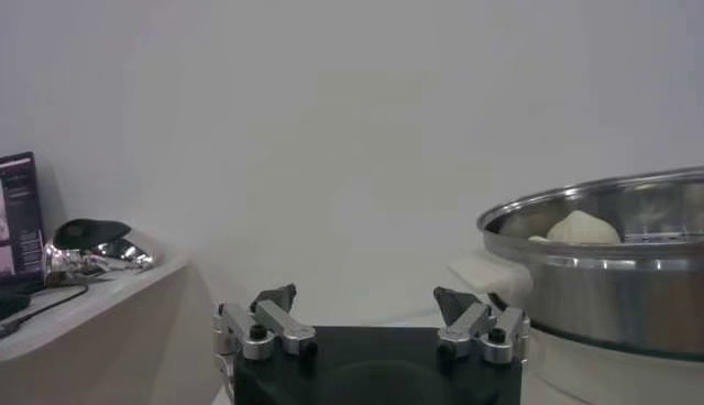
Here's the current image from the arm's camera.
- What is the distance between the camera and the surface at (367, 175)? Measure in inches.
- 25.4 in.
- Roughly how far is the surface at (223, 256) from the surface at (551, 32) in the actual scene? Measure in inches.
- 27.5 in.
- Please compute the straight-line distance between the surface at (614, 372) and the surface at (257, 286). Measure in inches.
- 22.2 in.
